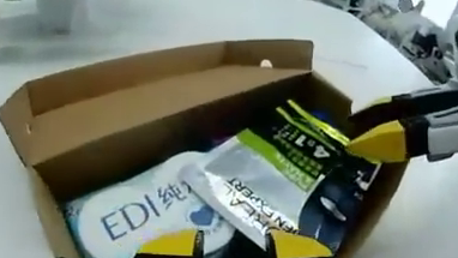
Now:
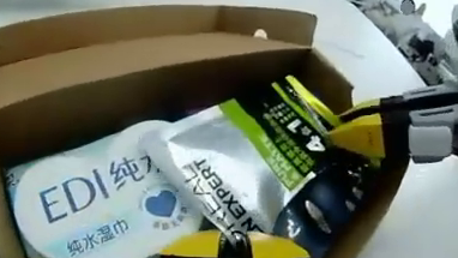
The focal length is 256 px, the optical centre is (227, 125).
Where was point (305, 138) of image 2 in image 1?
[311, 149]
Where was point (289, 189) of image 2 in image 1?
[305, 190]
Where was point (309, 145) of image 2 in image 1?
[316, 154]
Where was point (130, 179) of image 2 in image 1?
[175, 199]
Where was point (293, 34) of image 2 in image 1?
[294, 60]
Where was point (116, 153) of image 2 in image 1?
[161, 181]
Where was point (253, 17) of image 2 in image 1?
[256, 49]
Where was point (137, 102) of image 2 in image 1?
[171, 138]
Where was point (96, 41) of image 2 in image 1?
[121, 86]
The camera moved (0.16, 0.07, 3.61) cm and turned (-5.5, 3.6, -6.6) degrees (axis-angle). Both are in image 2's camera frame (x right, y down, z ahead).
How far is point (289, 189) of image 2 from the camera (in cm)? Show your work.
In image 1: (305, 190)
Lens distortion: too large to triangulate
Depth ≈ 14.9 cm
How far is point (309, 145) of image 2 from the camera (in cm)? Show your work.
In image 1: (316, 154)
Lens distortion: too large to triangulate
Depth ≈ 17.7 cm
